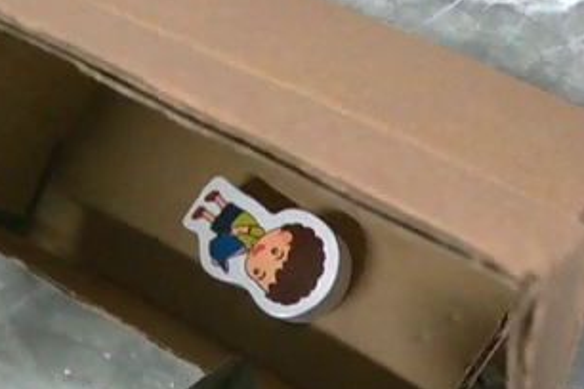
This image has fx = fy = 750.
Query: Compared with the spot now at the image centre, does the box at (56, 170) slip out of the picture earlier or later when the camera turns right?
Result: Earlier.
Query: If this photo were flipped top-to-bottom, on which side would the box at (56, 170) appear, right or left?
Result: Left.
